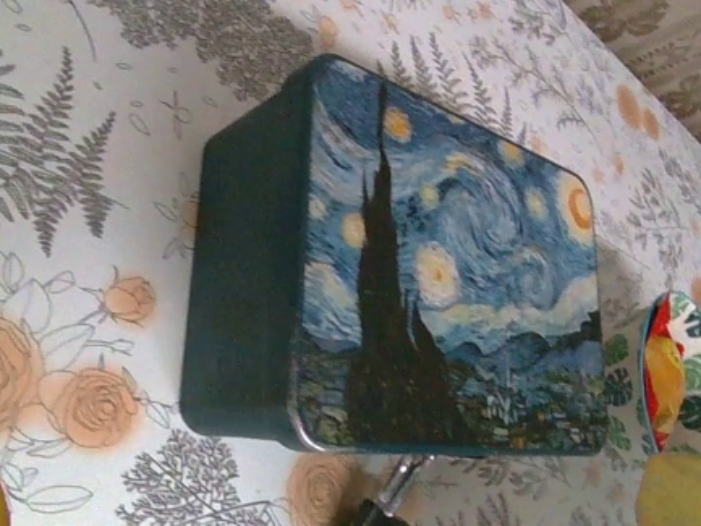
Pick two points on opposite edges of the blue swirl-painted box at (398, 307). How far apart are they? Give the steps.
Physical size ≈ 12.6 cm
Edges: (392, 451), (409, 92)
Size in pixels = sqrt((409 - 392)^2 + (451 - 92)^2) = 359 px
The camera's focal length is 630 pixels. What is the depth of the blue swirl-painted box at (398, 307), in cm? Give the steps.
Distance = focal length * physical size / size in pixels = 630 * 12.6 / 359 = 22.1 cm
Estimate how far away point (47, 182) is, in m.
0.22
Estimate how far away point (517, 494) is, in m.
0.35
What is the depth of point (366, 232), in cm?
20.5
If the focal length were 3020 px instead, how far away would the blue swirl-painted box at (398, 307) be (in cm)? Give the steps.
Distance = focal length * physical size / size in pixels = 3020 * 12.6 / 359 = 106.0 cm
